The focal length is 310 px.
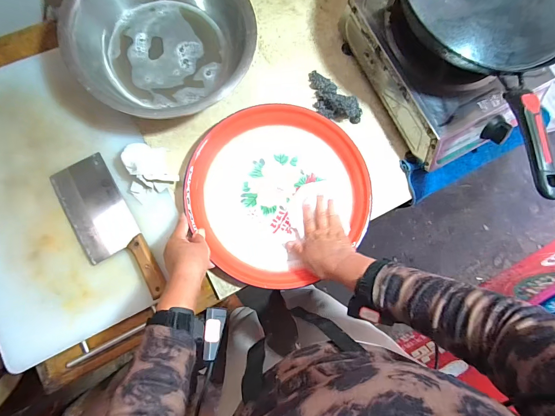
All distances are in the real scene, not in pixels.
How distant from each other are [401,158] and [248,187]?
1.064ft

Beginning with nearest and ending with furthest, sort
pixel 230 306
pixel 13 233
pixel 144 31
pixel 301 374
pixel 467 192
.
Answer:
pixel 301 374
pixel 13 233
pixel 144 31
pixel 230 306
pixel 467 192

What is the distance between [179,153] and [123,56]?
222 mm

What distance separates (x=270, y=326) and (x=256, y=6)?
3.425 feet

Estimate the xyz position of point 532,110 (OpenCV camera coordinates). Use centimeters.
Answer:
(34.6, -13.2, 41.6)

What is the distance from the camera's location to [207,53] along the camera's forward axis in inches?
24.75

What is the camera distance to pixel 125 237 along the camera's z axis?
561mm

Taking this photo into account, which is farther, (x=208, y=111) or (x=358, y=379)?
(x=208, y=111)

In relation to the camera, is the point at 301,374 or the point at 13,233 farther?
the point at 13,233

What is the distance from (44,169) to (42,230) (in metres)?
0.11

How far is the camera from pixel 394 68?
0.56 m

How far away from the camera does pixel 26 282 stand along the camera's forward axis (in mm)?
535

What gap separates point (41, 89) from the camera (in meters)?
0.59

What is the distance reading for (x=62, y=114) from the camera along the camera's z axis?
0.59 m

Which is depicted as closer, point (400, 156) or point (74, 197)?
point (74, 197)

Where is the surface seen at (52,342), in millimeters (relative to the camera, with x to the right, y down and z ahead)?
(-385, 230, 525)

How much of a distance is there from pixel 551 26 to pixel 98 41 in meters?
0.74

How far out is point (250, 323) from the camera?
1.03 metres

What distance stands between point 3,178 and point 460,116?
2.746ft

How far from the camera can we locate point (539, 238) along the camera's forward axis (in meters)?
1.48

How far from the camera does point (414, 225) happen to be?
1.45 m

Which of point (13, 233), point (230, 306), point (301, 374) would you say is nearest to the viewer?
point (301, 374)

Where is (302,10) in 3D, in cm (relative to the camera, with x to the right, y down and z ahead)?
(5.6, -44.0, 68.1)
